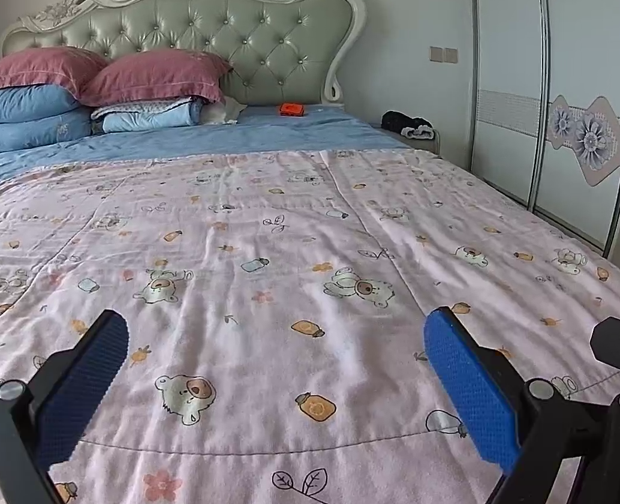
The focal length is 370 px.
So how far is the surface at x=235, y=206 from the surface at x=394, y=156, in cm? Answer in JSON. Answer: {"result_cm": 41.8}
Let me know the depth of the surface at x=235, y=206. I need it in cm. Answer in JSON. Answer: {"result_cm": 48.2}
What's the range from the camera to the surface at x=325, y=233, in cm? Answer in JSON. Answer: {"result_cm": 40.6}
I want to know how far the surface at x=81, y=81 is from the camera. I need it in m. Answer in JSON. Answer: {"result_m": 1.195}
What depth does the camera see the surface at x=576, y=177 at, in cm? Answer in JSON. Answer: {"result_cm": 131.7}
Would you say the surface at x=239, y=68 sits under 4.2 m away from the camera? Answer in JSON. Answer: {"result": true}
